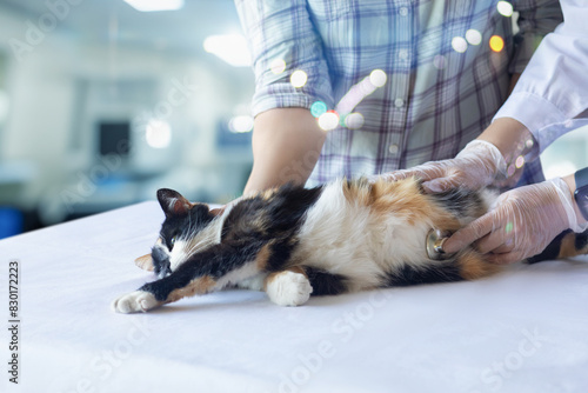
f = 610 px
Looking at this photo, what's the depth of the pink latex glove near (459, 170)? ~0.769 m.
